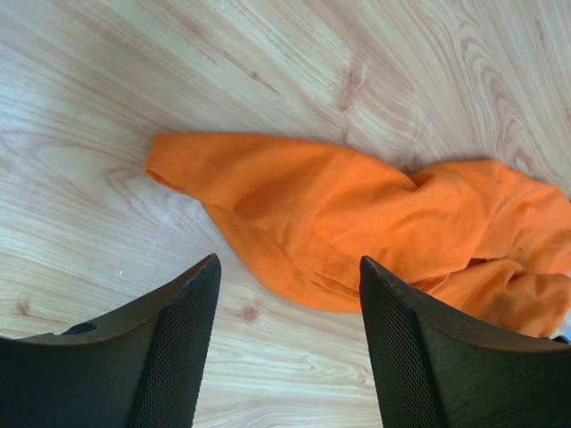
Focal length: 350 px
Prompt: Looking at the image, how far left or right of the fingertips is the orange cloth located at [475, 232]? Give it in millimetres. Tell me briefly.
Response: Close to 159 mm right.

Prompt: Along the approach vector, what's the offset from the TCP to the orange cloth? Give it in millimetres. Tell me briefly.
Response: About 104 mm along the axis.

